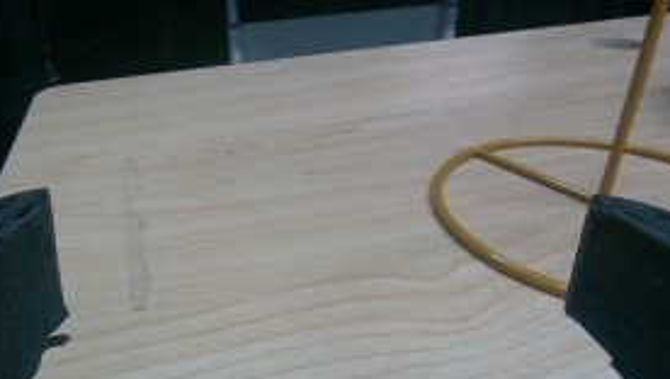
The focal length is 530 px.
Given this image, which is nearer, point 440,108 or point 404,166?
point 404,166

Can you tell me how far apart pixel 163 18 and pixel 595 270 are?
159.2 centimetres

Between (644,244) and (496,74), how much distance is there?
409mm

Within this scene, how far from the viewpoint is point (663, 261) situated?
0.08 m

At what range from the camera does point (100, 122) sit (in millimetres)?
376

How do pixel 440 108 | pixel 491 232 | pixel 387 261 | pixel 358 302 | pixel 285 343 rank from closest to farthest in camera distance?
pixel 285 343 < pixel 358 302 < pixel 387 261 < pixel 491 232 < pixel 440 108

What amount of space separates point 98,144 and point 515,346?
0.28 m

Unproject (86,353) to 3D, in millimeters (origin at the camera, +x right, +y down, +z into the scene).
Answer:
(-88, 58, 175)

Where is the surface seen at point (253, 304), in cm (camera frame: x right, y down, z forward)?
(-3.2, 4.5, 20.3)

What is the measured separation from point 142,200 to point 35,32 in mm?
1135

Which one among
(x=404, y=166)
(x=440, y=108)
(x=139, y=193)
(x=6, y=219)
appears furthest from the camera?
(x=440, y=108)

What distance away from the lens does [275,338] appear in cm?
18.6

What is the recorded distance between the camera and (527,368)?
0.18 metres

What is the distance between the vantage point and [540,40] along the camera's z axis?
1.865ft

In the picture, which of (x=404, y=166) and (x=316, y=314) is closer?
(x=316, y=314)

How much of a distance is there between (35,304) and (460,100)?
0.37 m

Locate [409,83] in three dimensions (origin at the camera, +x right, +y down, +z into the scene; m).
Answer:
(0.060, -0.087, 0.449)

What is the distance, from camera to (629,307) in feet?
0.28

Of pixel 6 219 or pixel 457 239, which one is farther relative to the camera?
pixel 457 239

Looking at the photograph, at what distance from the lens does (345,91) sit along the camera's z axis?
0.43 metres

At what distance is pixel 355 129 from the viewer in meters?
0.36

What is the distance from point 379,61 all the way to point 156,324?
0.38m

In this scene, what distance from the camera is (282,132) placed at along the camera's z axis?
35.9cm
